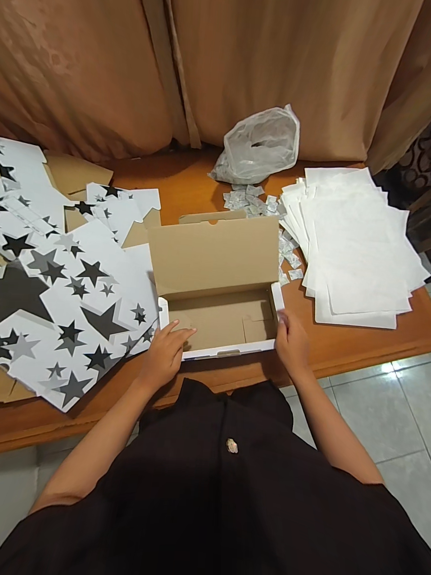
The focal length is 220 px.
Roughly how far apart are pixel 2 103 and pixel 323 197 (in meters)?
0.860

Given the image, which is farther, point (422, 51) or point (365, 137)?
point (365, 137)

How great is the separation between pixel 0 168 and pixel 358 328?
950mm

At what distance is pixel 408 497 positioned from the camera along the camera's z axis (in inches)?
41.15

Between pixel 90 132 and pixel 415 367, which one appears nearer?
pixel 90 132

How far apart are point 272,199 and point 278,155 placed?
0.691 ft

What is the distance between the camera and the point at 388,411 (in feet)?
3.882

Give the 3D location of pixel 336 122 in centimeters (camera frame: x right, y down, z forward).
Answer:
(32.0, -43.7, 57.8)

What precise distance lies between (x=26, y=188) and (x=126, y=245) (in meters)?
0.241

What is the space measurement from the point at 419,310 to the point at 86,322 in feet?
2.703

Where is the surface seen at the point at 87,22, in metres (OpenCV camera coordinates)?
(-0.235, -0.485, 0.399)

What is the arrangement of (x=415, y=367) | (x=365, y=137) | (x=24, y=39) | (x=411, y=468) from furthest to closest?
(x=415, y=367) > (x=411, y=468) > (x=365, y=137) > (x=24, y=39)

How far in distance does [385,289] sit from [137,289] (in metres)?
0.656

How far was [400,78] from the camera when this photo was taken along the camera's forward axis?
61.1 centimetres

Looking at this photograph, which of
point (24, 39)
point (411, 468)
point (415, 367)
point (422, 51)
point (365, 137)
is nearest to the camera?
point (24, 39)

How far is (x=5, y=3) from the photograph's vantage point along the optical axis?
34.4cm

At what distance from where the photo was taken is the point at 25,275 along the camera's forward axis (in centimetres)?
40.5

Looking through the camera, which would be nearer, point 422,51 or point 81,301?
point 81,301

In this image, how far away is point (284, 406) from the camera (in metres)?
0.438

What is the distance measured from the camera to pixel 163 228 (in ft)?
1.446

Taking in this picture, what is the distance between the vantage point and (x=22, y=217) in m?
0.443

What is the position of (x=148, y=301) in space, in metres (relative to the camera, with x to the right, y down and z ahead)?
(-0.172, 0.035, 0.556)

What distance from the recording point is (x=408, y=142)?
0.743 meters
